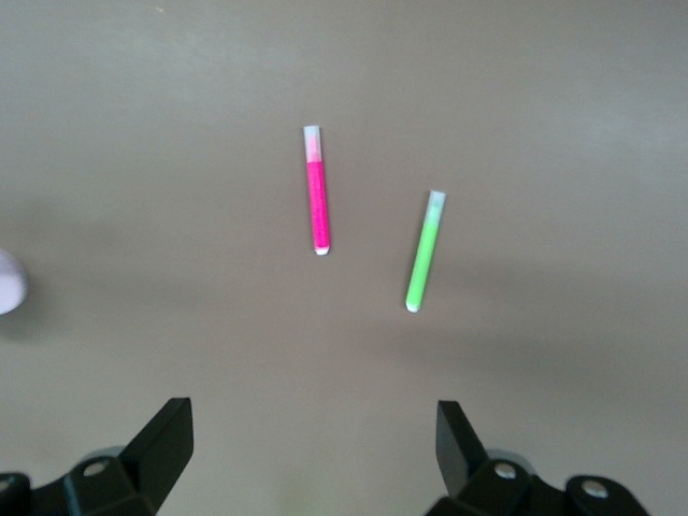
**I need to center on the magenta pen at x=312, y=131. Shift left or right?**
left

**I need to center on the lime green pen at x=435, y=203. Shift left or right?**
right

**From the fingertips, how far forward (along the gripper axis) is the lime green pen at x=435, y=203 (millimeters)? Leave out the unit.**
275

